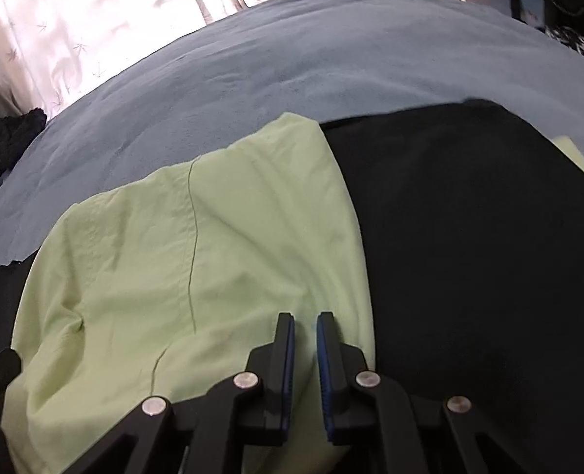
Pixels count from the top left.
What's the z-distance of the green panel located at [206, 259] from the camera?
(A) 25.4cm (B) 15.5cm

B

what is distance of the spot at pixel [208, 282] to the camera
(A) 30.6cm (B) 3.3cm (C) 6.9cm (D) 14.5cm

D

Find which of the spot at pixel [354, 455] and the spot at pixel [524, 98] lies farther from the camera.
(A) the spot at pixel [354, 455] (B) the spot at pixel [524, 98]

B

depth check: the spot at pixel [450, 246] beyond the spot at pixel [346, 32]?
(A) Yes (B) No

B

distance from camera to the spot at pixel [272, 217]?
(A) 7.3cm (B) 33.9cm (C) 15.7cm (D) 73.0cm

C

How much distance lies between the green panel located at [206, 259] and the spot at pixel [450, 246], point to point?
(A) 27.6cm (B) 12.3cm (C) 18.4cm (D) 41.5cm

B

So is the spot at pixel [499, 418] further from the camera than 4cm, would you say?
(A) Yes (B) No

A

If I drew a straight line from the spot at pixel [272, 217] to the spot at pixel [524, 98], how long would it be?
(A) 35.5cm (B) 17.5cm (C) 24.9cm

C

